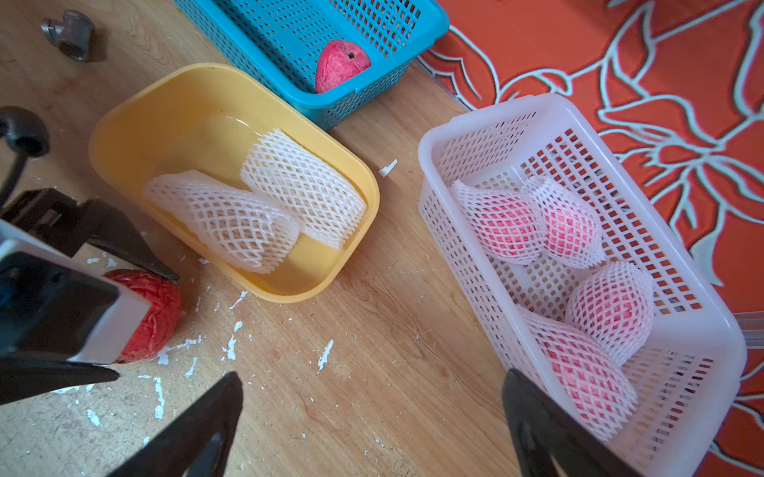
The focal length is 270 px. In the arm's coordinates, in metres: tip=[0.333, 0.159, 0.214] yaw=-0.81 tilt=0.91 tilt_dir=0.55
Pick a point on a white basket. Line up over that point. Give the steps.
White basket: at (455, 128)
Where the gripper would land: (322, 368)
Gap right in the picture ≈ 0.111 m
Gap up in the picture ≈ 0.222 m
Picture right, in the arm's axes = (cos(yaw), sin(yaw)) = (cos(-0.81), sin(-0.81)) = (0.689, -0.724)
Picture up, in the arm's axes = (-sin(yaw), cos(yaw)) = (0.724, 0.689)
Move = gap right × picture right + gap up × picture up = 0.111 × (0.689, -0.724) + 0.222 × (0.724, 0.689) = (0.237, 0.073) m
New position = tip + move = (0.333, 0.159) + (0.237, 0.073) = (0.570, 0.232) m
Distance to move = √(0.237² + 0.073²) = 0.248 m
Lined up before the move (within 0.02 m)? 0.248 ≥ 0.02, so no
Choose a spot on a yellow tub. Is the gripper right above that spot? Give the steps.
Yellow tub: at (124, 119)
Where the gripper would land: (322, 368)
Gap right in the picture ≈ -0.205 m
Gap up in the picture ≈ 0.194 m
Picture right, in the arm's axes = (cos(yaw), sin(yaw)) = (cos(-0.81), sin(-0.81)) = (0.689, -0.724)
Picture up, in the arm's axes = (-sin(yaw), cos(yaw)) = (0.724, 0.689)
Move = gap right × picture right + gap up × picture up = -0.205 × (0.689, -0.724) + 0.194 × (0.724, 0.689) = (-0.001, 0.282) m
New position = tip + move = (0.333, 0.159) + (-0.001, 0.282) = (0.332, 0.441) m
Distance to move = √((-0.001)² + 0.282²) = 0.282 m
Lined up (within 0.02 m)? 0.282 ≥ 0.02, so no
